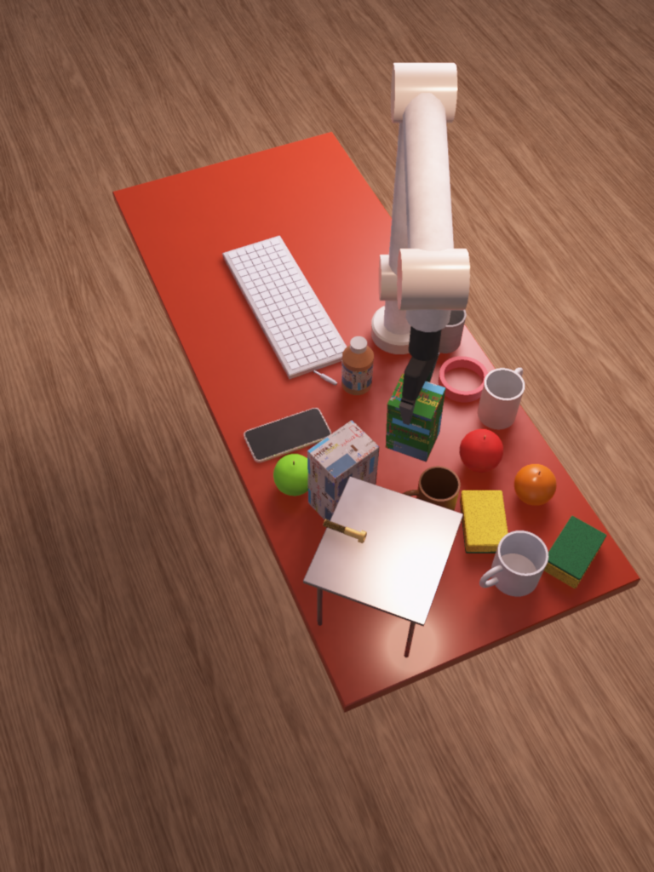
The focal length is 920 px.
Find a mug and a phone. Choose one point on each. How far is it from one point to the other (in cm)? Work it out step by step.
Mug: pixel (520, 559), depth ≈ 152.8 cm
Phone: pixel (287, 435), depth ≈ 166.3 cm
Offset across the image ≈ 44.5 cm
Depth offset = 166.3 − 152.8 = 13.5 cm
Distance = √(offset across the image² + depth offset²) = √(44.5² + 13.5²) = 46.5 cm
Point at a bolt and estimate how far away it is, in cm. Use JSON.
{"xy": [346, 530], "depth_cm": 134.4}
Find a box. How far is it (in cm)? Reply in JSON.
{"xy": [420, 425], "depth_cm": 145.4}
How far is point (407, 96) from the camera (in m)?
1.338
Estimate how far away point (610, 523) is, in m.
2.482
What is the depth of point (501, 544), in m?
1.480
